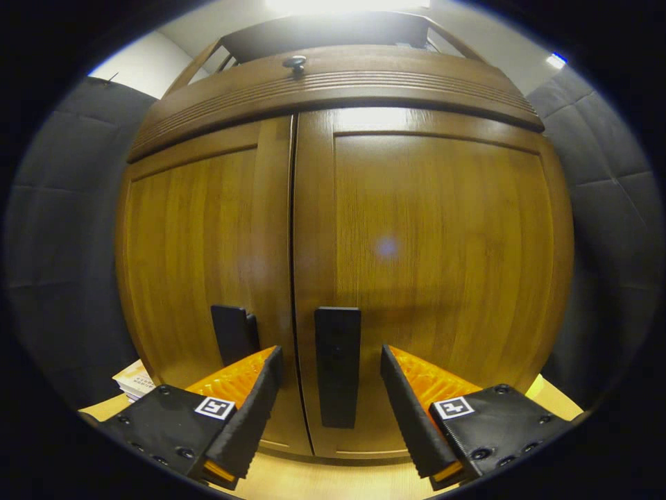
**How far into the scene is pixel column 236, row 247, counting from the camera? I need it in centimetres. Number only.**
16.9

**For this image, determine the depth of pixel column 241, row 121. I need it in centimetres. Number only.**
16.6

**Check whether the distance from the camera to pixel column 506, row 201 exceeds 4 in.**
yes

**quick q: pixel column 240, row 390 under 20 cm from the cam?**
yes

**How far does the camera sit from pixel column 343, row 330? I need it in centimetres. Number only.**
14.9

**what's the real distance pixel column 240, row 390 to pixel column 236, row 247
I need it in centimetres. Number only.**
12.3

